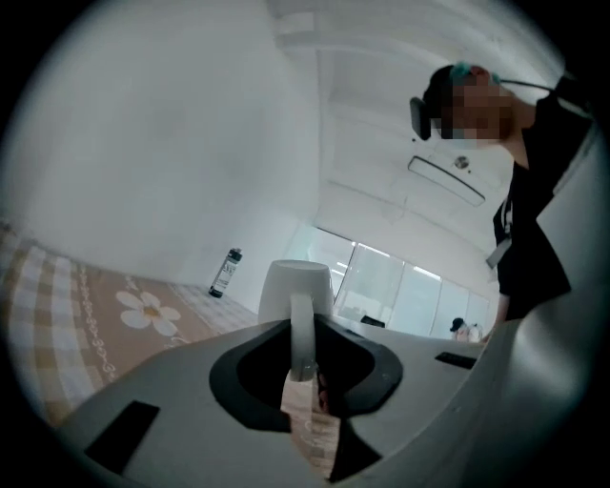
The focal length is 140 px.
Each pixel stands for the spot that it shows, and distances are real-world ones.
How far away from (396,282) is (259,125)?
11.257ft

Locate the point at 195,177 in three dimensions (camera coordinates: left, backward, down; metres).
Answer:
(0.385, -0.410, -0.231)

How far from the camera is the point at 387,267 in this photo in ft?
9.298

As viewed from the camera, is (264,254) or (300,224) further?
(300,224)

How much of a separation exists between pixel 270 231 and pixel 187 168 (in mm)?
817

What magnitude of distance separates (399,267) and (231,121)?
137.60 inches

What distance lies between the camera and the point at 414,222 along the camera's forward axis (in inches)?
102.62

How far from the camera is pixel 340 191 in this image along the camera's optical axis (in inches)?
109.29

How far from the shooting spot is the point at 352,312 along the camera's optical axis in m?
2.822

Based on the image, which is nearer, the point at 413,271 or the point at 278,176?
the point at 278,176

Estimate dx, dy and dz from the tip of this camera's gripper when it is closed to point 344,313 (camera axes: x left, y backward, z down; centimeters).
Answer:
(-84.1, -273.0, 145.3)

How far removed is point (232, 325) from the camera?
16.93 inches

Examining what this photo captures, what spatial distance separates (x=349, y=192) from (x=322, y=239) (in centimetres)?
114.6

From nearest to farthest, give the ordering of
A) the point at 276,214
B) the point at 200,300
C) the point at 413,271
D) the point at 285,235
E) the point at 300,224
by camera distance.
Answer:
the point at 200,300 < the point at 276,214 < the point at 285,235 < the point at 300,224 < the point at 413,271

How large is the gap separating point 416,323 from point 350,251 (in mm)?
2452

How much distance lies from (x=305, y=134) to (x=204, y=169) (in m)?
0.978

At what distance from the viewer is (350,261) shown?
9.637ft

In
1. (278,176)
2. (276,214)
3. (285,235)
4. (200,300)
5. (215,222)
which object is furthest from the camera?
(285,235)

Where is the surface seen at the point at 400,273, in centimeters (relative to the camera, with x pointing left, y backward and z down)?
(-209.7, -277.2, 66.1)

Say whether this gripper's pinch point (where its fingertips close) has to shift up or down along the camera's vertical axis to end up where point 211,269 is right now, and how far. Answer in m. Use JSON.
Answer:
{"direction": "down", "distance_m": 0.081}

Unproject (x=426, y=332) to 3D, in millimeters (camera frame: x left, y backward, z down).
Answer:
(-3018, -2582, 2221)

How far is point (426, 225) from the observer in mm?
2543

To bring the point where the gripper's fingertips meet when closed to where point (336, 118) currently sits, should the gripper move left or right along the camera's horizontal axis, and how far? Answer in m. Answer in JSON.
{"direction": "right", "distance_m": 0.419}

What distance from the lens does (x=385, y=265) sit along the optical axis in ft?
9.332

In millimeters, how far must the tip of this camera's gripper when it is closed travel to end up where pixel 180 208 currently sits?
554

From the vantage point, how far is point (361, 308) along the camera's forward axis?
2811 mm

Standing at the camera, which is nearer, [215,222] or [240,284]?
[215,222]
